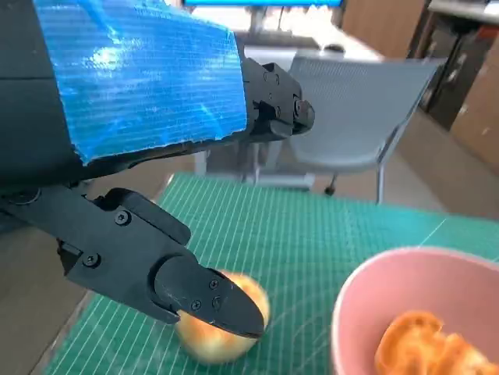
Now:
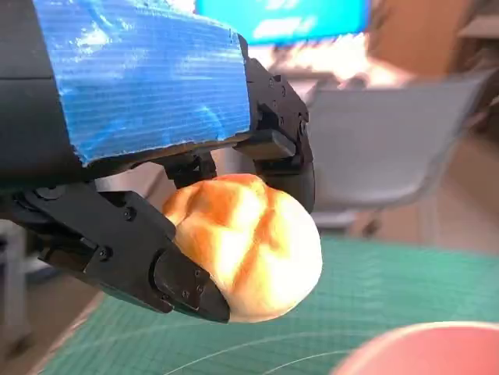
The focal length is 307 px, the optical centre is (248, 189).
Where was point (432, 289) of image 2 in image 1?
[395, 232]
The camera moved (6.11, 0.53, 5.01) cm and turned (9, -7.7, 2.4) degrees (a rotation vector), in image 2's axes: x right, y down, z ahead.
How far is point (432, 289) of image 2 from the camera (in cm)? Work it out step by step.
Match in image 1: (395, 232)
Lens distortion: small
Corrected for the turn = (395, 232) rotated by (-9, 7.7, -2.4) degrees = (459, 280)
Parallax in x = 459 - 432 = 27 px
Pixels from centre = 459 - 248 = 211 px
Depth = (focal length · move right - pixels from centre · move ahead) / parallax = (307 · 6.11 - 211 · 5.01) / 27 = (1875.77 - 1057.11) / 27 = 818.66 / 27 = 30.3 cm
